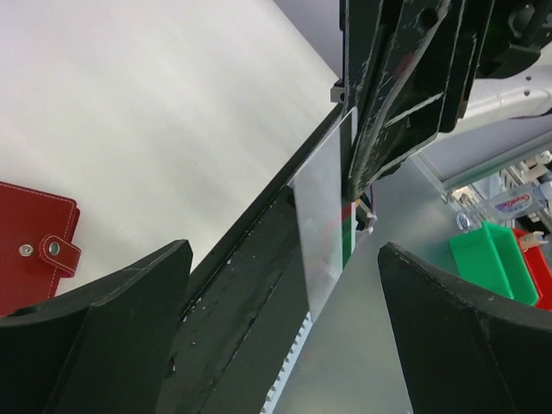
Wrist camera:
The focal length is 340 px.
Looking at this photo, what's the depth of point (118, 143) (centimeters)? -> 34.9 cm
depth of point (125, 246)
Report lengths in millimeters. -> 313 mm
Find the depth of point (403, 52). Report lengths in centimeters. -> 14.1 cm
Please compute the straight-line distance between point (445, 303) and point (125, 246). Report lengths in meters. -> 0.295 m
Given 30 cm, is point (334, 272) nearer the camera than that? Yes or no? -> yes
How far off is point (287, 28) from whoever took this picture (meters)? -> 0.647 m
